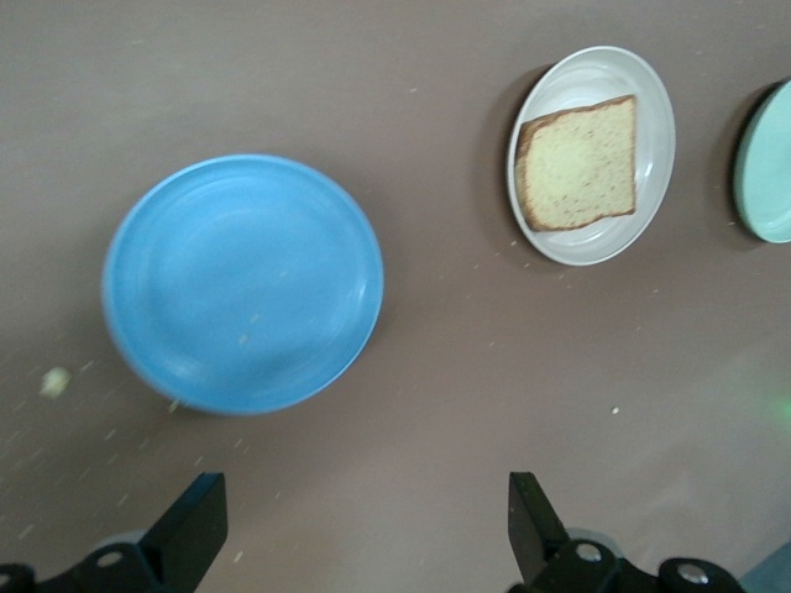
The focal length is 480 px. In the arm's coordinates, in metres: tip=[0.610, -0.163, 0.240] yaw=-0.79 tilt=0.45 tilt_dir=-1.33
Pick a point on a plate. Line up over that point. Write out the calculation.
Plate: pixel (242, 283)
Going straight down, the gripper lands at: (266, 293)
Error right in the image ≈ -0.017 m
Error up in the image ≈ 0.011 m
Image right, in the arm's axes = (cos(yaw), sin(yaw)) = (cos(-0.79), sin(-0.79)) = (0.704, -0.710)
Image up, in the arm's axes = (-sin(yaw), cos(yaw)) = (0.710, 0.704)
Move = error right × image right + error up × image up = -0.017 × (0.704, -0.710) + 0.011 × (0.710, 0.704) = (-0.004, 0.020) m
New position = tip + move = (0.610, -0.163) + (-0.004, 0.020) = (0.606, -0.143) m
Length of the move = √((-0.004)² + 0.020²) = 0.02040 m
Lined up before moving (within 0.02 m)? 0.02040 ≥ 0.02, so no
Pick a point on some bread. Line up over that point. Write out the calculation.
Bread: pixel (575, 153)
Going straight down, the gripper lands at: (266, 293)
Error right in the image ≈ 0.283 m
Error up in the image ≈ 0.100 m
Image right, in the arm's axes = (cos(yaw), sin(yaw)) = (cos(-0.79), sin(-0.79)) = (0.704, -0.710)
Image up, in the arm's axes = (-sin(yaw), cos(yaw)) = (0.710, 0.704)
Move = error right × image right + error up × image up = 0.283 × (0.704, -0.710) + 0.100 × (0.710, 0.704) = (0.270, -0.131) m
New position = tip + move = (0.610, -0.163) + (0.270, -0.131) = (0.880, -0.294) m
Length of the move = √(0.270² + (-0.131)²) = 0.300 m
Lined up before moving (within 0.02 m)? 0.300 ≥ 0.02, so no
